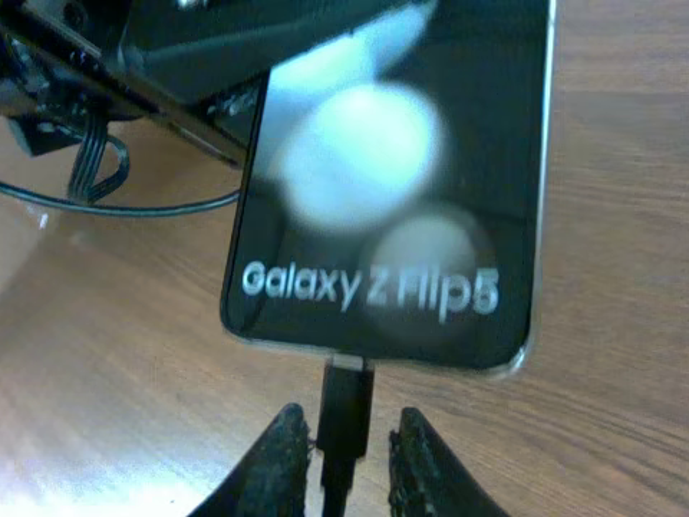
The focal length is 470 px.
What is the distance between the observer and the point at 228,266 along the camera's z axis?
114mm

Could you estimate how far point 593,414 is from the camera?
263 millimetres

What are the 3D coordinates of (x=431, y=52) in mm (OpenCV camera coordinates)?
(20, -46, 103)

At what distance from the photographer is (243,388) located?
391 millimetres

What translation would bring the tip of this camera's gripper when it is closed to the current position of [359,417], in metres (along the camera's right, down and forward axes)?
(0.001, -0.001, 0.004)

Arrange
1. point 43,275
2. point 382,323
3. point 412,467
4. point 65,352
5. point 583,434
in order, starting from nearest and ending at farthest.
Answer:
point 412,467 → point 382,323 → point 583,434 → point 65,352 → point 43,275

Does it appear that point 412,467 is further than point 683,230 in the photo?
No

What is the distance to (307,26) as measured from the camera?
0.109 m

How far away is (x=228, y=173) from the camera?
0.555 meters

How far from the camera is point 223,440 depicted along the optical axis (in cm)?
37.6

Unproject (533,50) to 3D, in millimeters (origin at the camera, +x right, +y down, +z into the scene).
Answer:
(39, -43, 94)

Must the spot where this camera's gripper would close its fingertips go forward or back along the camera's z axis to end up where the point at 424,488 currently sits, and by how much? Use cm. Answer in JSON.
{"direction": "back", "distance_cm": 3.2}

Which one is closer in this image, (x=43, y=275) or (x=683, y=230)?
(x=683, y=230)

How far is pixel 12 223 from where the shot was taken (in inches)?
26.59

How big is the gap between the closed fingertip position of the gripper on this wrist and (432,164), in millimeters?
57

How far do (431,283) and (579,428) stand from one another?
0.751 feet

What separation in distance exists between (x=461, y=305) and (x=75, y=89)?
140mm

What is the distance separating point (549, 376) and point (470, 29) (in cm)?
24.1

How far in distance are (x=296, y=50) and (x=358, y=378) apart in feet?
0.261

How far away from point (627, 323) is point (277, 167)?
0.256 meters

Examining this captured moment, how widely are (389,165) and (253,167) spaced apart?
3.6 cm

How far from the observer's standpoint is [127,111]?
14.9cm

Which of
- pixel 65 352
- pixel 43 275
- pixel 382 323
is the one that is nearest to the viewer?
pixel 382 323

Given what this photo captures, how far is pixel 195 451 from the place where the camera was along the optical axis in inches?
15.07

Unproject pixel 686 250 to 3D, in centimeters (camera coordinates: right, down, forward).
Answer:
(21.1, -0.5, 27.9)

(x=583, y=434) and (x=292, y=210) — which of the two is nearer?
(x=292, y=210)

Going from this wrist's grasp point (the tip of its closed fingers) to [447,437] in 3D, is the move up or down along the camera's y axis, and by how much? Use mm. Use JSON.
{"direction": "down", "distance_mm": 79}
